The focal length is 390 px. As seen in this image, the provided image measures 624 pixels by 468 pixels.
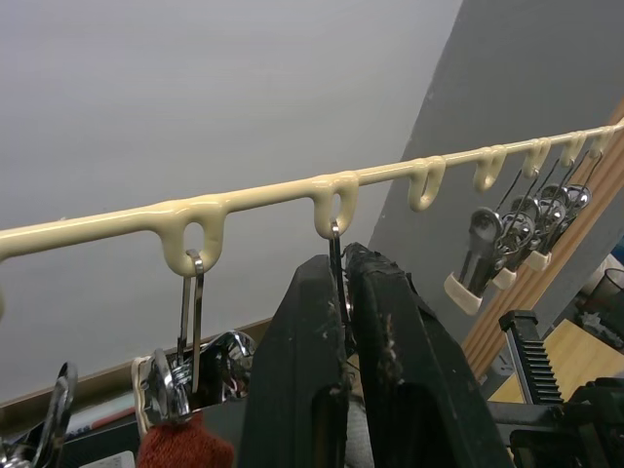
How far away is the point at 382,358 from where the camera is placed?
0.06 metres

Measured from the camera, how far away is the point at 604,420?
0.419ft

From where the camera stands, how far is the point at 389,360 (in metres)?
0.06

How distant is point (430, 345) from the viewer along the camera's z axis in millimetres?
64

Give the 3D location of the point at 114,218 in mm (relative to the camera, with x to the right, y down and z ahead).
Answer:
(-41, -3, 81)

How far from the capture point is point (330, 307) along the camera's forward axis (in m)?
0.07

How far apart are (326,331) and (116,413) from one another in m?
0.97

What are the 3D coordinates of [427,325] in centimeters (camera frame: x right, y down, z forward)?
(2.1, 1.7, 6.8)

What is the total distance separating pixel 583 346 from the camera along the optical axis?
514 mm

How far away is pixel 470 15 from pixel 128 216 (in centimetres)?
95.9

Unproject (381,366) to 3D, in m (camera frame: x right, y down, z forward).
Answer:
(0.012, 0.022, 0.063)

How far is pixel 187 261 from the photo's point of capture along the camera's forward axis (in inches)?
3.81

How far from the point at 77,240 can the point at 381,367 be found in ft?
0.21

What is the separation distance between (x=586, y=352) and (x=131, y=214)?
60.4 centimetres

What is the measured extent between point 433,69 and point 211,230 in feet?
3.19

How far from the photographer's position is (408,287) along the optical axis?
0.08 m

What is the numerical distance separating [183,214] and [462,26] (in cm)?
94.8

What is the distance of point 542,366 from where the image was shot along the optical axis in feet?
0.58
